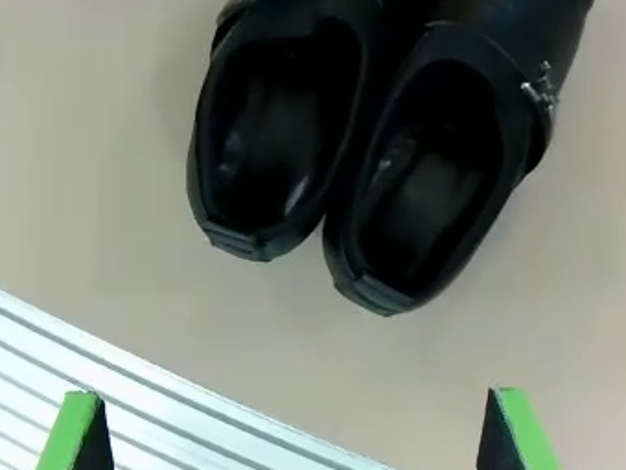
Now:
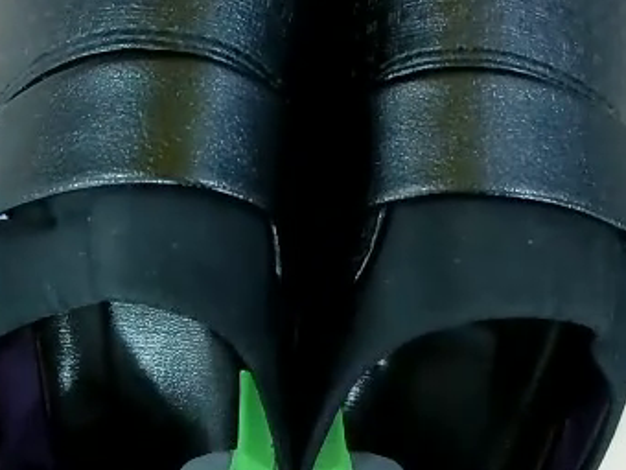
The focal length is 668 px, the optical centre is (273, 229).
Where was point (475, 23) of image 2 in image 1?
[479, 3]
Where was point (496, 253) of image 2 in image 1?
[468, 67]
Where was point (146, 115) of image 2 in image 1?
out of view
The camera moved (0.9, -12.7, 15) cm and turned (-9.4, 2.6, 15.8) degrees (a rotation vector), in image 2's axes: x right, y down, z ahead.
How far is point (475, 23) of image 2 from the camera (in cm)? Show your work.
In image 1: (479, 3)
Lens distortion: too large to triangulate
Depth ≈ 10.5 cm
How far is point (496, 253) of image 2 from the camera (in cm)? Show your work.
In image 1: (468, 67)
Lens distortion: too large to triangulate
Depth ≈ 9.4 cm
